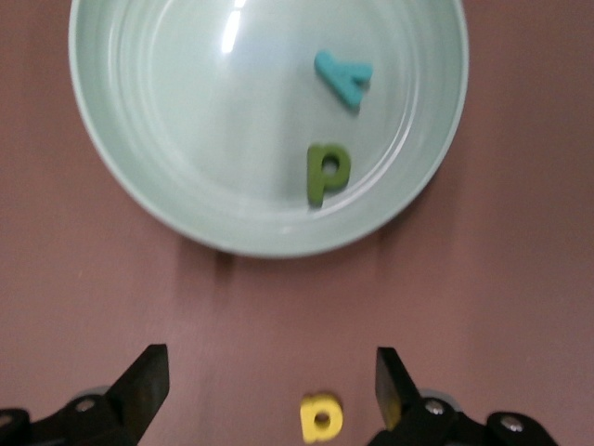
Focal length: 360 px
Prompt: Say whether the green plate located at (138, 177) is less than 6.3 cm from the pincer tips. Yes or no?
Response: No

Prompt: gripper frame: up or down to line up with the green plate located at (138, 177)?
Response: Up

